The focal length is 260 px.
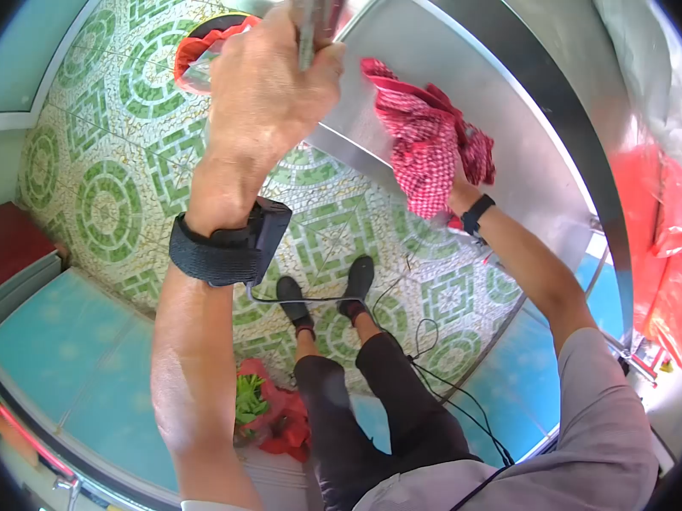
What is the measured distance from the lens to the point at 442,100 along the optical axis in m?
0.368

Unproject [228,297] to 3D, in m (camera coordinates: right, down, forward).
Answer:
(-0.076, 0.028, 0.163)

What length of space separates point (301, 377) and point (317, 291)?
38.4 cm

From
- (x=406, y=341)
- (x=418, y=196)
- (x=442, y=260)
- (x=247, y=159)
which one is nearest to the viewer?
(x=247, y=159)

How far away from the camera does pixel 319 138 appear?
30.75 inches

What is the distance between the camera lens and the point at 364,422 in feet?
3.205

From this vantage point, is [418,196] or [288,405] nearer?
[418,196]

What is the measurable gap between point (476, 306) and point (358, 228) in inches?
30.76

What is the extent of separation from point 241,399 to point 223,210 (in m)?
0.932

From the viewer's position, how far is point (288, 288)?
3.114ft

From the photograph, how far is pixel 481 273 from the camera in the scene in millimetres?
1131

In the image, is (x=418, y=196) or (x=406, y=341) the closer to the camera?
(x=418, y=196)

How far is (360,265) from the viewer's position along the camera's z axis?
977 millimetres

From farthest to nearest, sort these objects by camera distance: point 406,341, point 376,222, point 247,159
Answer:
point 406,341 → point 376,222 → point 247,159

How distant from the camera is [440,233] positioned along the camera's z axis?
101.4 cm

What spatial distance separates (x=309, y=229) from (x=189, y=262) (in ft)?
2.548

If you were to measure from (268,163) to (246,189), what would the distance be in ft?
0.063

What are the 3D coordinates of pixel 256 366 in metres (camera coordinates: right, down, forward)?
(-0.300, 0.400, 0.841)

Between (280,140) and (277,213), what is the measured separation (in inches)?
2.58

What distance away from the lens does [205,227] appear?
0.436 feet

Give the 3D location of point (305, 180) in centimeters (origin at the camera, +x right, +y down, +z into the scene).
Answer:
(-11.7, -24.8, 83.8)

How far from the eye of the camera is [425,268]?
1.045 m
